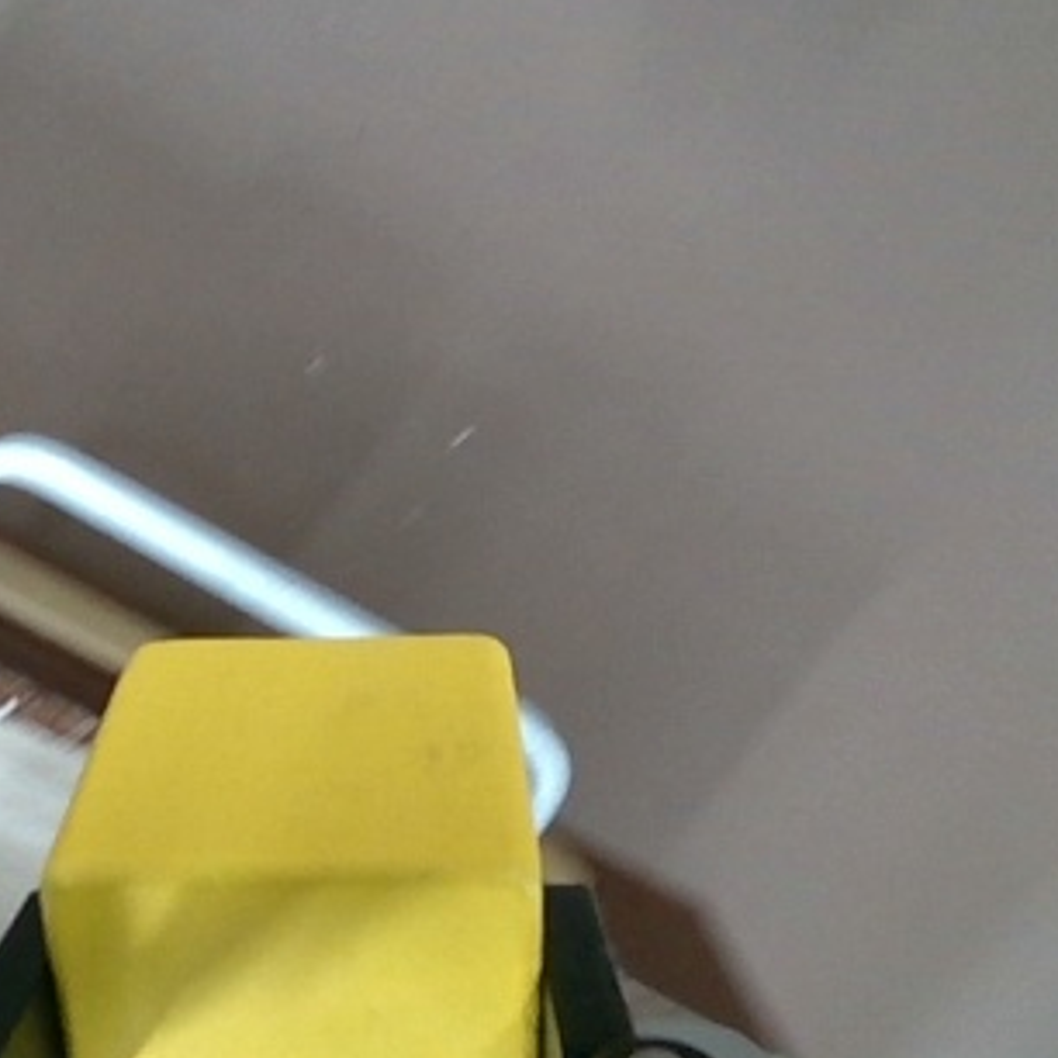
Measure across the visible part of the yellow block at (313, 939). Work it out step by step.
Physical span ≈ 4.9 cm
Opposite edges: (47, 943), (544, 936)
Span in pixels = √((544 - 47)² + (943 - 936)²) = 497 px
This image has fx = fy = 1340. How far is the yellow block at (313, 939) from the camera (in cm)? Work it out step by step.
Depth = focal length · physical span / span in pixels = 1340 · 4.9 / 497 = 13.2 cm
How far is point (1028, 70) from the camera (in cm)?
42.2
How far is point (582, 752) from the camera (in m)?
0.490
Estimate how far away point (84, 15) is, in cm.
40.1
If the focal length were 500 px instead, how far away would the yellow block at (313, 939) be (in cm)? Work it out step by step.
Depth = focal length · physical span / span in pixels = 500 · 4.9 / 497 = 4.9 cm
